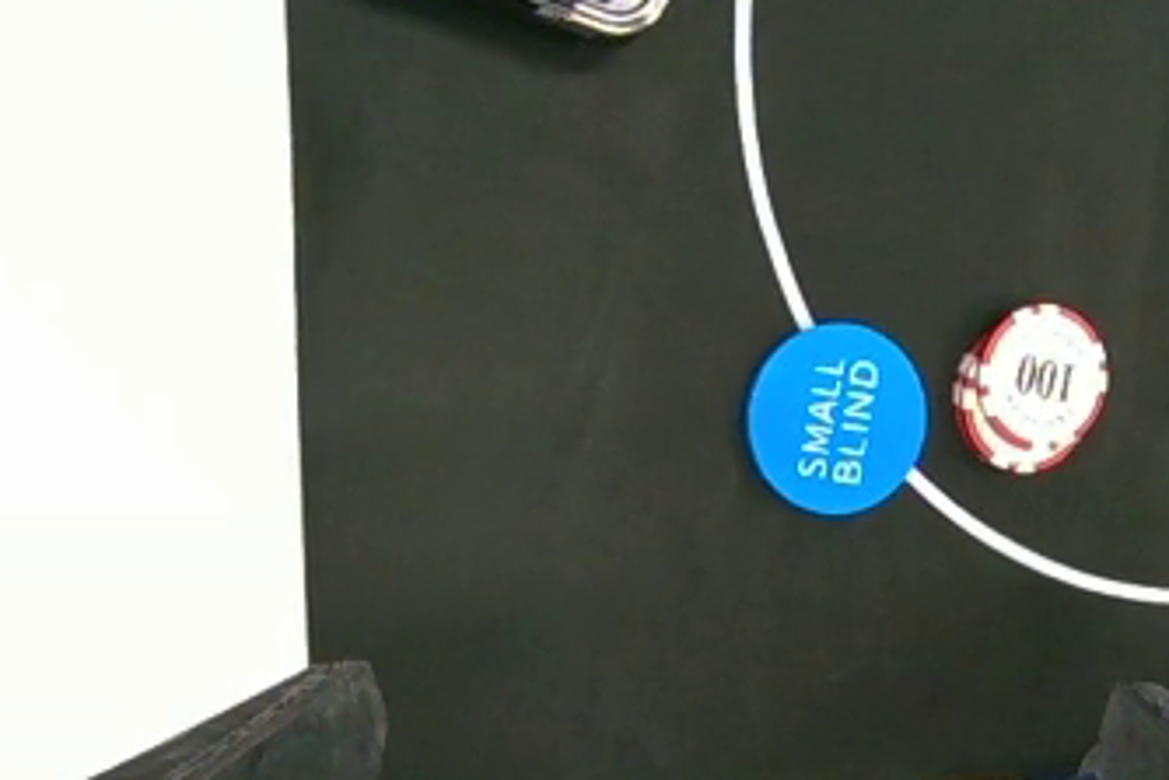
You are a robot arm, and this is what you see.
Query: need width of the red chip
[mm] Digits only.
Result: 48
